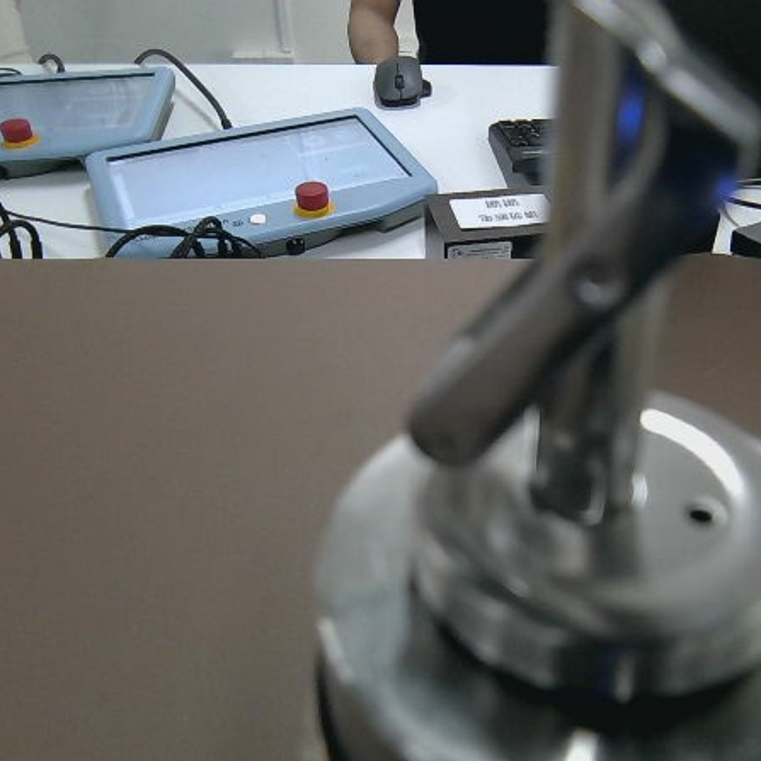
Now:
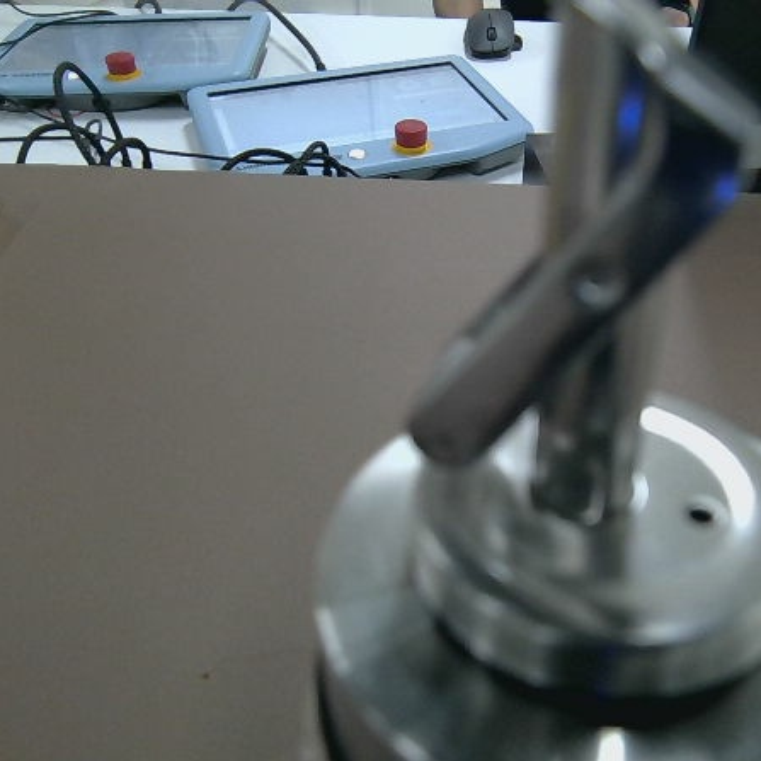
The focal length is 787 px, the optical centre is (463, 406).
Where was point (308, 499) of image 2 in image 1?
[174, 628]
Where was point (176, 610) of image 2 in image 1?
out of view
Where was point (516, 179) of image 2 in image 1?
[419, 239]
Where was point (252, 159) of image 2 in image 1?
[141, 237]
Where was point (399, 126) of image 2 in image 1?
[299, 189]
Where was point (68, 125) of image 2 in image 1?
out of view
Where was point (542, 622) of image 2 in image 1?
moved
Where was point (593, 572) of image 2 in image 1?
moved
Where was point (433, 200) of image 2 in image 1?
[321, 279]
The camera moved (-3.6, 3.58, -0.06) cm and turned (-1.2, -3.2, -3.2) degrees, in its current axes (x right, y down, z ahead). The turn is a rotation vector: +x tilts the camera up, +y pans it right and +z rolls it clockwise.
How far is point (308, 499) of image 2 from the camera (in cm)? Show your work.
Same point in image 1: (174, 628)
Lens distortion: small
Corrected for the turn = (174, 628) rotated by (1.2, 3.2, 3.2) degrees = (213, 591)
Parallax in x = 213 − 308 = -95 px
Pixels from centre = 213 − 463 = -250 px
Depth = (focal length × move right − pixels from centre × move ahead) ÷ parallax = (787 × (-3.6) − (-250) × (-0.06)) ÷ (-95) = (-2833.2 − 15) ÷ (-95) = -2848.2 ÷ (-95) = 30.0 cm
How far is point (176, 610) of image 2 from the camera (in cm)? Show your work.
Same point in image 1: out of view, so can't triangulate
Depth ≈ 26.5 cm
